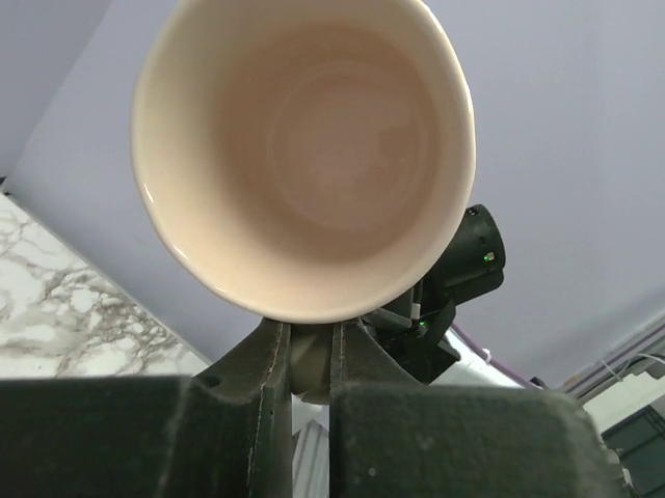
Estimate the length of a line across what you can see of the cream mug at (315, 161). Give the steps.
Actual span ≈ 8.5 cm
Edge pixels: (133, 161), (474, 161)
Span in the image = 474 - 133 = 341 px
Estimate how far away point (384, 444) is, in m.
0.03
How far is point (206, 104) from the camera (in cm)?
12.3
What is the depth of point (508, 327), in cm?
73.2
